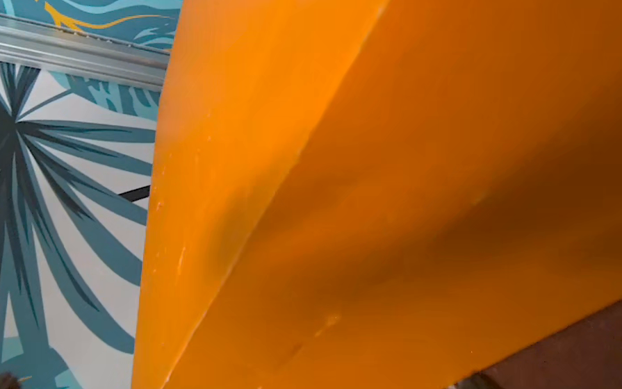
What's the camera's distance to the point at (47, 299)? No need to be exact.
41 cm
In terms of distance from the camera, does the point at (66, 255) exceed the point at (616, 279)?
Yes
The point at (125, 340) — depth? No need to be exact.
43 cm
